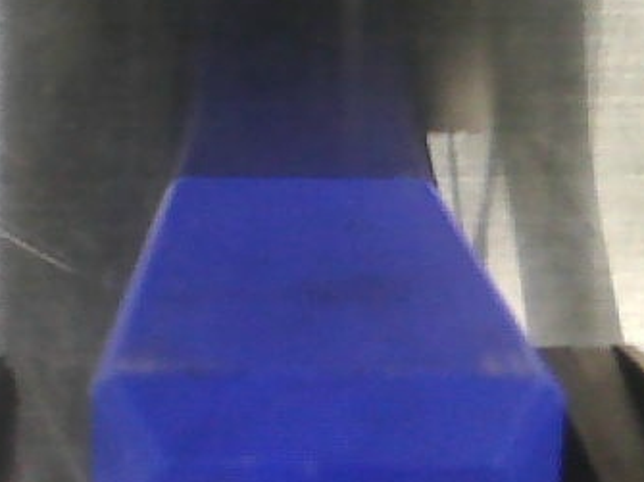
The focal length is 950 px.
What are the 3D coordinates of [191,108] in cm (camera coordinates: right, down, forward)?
(-2.0, -2.1, 14.8)

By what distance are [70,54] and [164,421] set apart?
0.242 ft

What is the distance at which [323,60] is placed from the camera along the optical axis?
146 millimetres

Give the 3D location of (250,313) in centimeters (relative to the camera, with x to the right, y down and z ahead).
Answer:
(-0.8, 0.8, 10.7)

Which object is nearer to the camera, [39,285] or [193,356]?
[193,356]

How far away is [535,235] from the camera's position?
15.7 centimetres

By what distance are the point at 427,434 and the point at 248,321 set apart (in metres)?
0.023

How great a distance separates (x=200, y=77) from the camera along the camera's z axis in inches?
5.74

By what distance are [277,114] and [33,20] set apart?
4.0 centimetres

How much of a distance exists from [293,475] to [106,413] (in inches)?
0.75

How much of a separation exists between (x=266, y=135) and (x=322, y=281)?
0.136 ft

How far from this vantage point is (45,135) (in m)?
0.148

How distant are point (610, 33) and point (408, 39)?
0.099 ft

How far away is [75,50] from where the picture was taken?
0.143 metres

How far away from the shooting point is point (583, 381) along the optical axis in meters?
0.105

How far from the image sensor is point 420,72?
14.6 cm

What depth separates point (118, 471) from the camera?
0.093m

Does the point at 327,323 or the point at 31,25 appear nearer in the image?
the point at 327,323

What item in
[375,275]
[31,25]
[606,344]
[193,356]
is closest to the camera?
[193,356]

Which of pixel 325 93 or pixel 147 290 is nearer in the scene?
pixel 147 290

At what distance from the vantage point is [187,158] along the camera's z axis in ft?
0.495

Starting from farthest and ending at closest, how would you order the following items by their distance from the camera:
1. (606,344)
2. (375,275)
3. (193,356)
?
(606,344), (375,275), (193,356)

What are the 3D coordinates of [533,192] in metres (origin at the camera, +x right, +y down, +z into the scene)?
(0.034, -0.008, 0.154)
